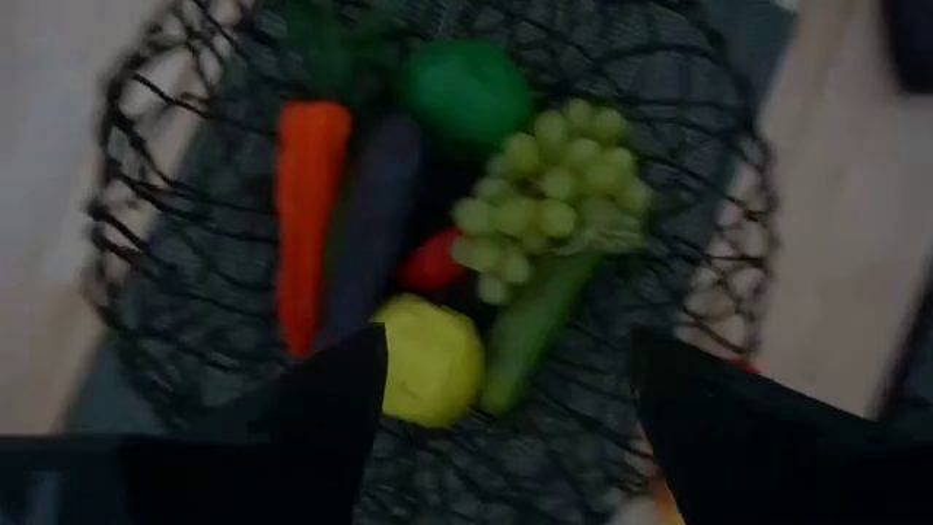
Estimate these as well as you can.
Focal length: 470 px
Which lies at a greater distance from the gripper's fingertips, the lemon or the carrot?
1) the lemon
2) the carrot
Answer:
2
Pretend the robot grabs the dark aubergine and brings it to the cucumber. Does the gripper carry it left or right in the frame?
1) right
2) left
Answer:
1
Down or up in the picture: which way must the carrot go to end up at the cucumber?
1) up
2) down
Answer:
2
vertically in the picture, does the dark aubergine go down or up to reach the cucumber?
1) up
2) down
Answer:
2
